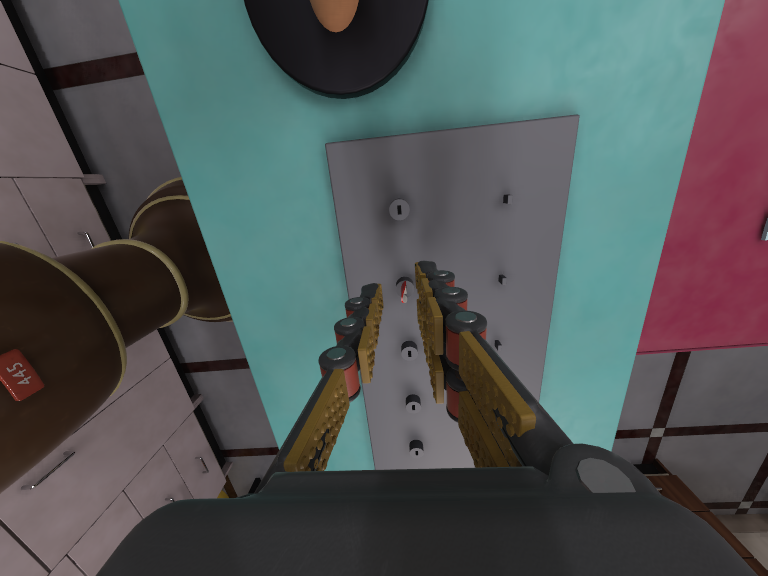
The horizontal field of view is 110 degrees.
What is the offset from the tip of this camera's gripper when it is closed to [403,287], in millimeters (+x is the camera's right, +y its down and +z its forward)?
(8, -12, 83)

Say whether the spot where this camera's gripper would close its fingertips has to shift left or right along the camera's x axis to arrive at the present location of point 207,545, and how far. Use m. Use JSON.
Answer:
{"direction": "left", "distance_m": 0.035}

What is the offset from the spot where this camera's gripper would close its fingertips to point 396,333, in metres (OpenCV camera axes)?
(0.004, 0.038, 0.130)

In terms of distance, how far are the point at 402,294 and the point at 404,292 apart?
1.9 cm

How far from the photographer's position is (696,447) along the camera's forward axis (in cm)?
139.5

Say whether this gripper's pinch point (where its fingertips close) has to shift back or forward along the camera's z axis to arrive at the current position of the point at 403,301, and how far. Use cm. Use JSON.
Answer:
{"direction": "forward", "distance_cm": 7.8}

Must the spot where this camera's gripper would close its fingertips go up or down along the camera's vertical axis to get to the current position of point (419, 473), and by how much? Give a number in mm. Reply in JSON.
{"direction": "down", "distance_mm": 23}

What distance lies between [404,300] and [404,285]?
0.01 metres

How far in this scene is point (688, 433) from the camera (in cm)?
136.4

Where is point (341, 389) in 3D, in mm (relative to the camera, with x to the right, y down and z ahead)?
(-15, 36, 97)

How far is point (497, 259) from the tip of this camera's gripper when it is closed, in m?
0.14

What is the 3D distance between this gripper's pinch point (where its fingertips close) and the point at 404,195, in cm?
12.3

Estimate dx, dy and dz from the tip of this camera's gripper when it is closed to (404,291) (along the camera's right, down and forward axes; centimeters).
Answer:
(1.0, -0.8, 9.4)

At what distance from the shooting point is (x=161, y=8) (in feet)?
0.69

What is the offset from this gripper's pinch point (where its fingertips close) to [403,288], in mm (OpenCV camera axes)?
(8, -11, 81)

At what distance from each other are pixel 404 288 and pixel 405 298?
0.02 metres

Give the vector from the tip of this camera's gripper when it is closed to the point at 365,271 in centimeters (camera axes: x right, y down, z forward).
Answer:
(-2.8, -2.8, 10.5)

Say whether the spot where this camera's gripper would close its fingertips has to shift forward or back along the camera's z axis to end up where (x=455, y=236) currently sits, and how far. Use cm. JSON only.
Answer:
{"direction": "forward", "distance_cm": 8.9}

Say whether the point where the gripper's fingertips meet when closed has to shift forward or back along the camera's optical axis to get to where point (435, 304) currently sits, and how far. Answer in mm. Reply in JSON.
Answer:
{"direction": "back", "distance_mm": 53}

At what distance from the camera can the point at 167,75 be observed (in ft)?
0.74
